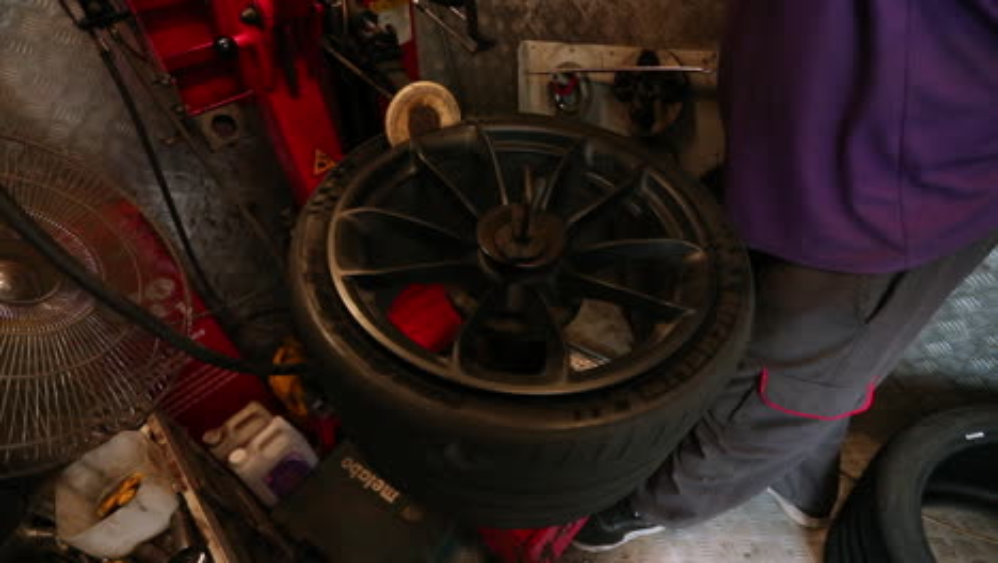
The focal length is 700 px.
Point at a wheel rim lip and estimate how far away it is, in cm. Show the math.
Pixel: (497, 378)
Opposite edges: (327, 259), (715, 284)
Size in the image = sqrt((715 - 327)^2 + (284 - 259)^2) = 389 px
True size ≈ 44.8 cm
Depth = focal length * true size / size in the image = 700 * 44.8 / 389 = 80.6 cm
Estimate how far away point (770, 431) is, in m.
1.262
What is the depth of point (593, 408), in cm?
76.9
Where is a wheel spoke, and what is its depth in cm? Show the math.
Pixel: (416, 274)
Opposite edges: (342, 276), (478, 271)
Size in the image = sqrt((478 - 342)^2 + (276 - 271)^2) = 136 px
True size ≈ 18.1 cm
Depth = focal length * true size / size in the image = 700 * 18.1 / 136 = 93.2 cm
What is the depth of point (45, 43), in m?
1.247
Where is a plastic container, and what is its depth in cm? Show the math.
Pixel: (274, 461)
Opposite edges: (246, 485), (303, 438)
Size in the image = sqrt((303 - 246)^2 + (485 - 438)^2) = 74 px
True size ≈ 15.1 cm
Depth = focal length * true size / size in the image = 700 * 15.1 / 74 = 142.8 cm
